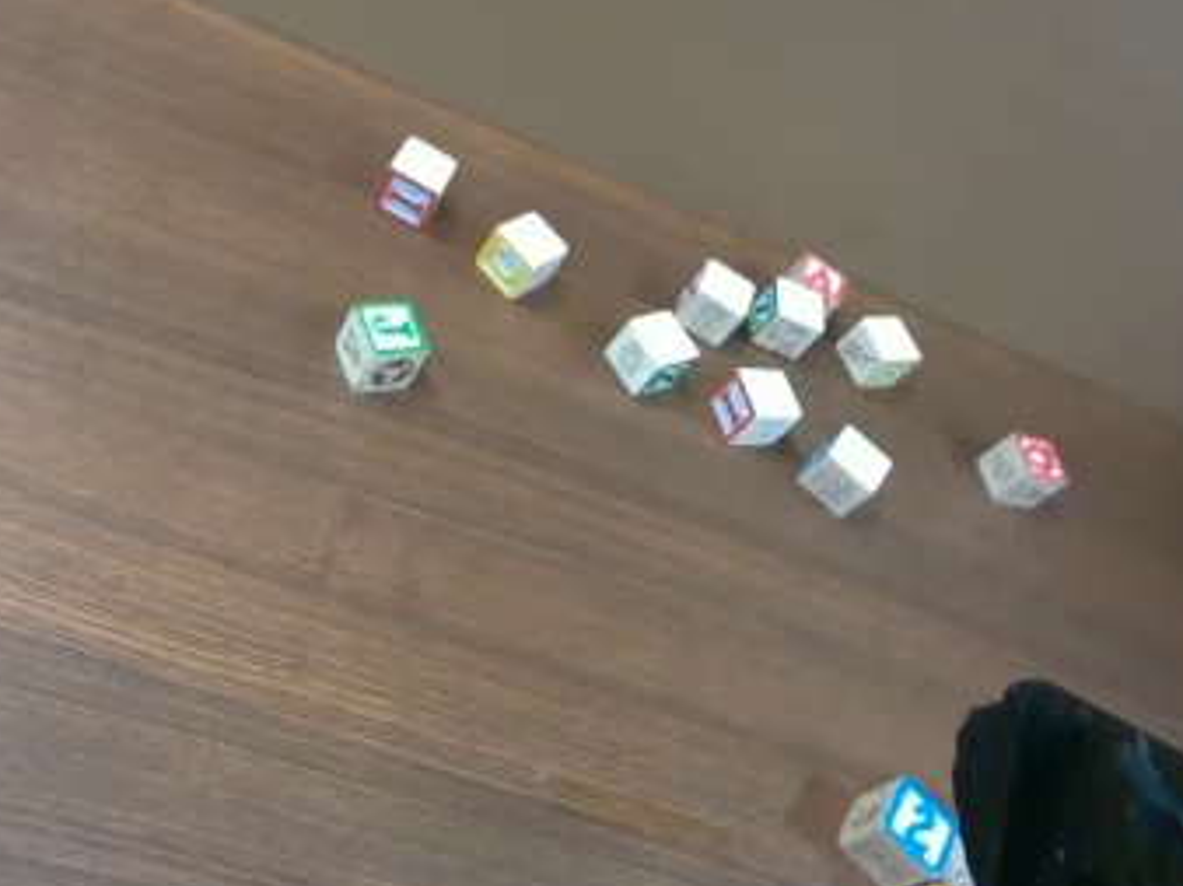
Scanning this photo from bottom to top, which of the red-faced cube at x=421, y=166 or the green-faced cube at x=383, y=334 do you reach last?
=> the red-faced cube
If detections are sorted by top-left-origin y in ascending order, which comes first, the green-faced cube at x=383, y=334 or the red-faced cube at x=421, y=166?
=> the red-faced cube
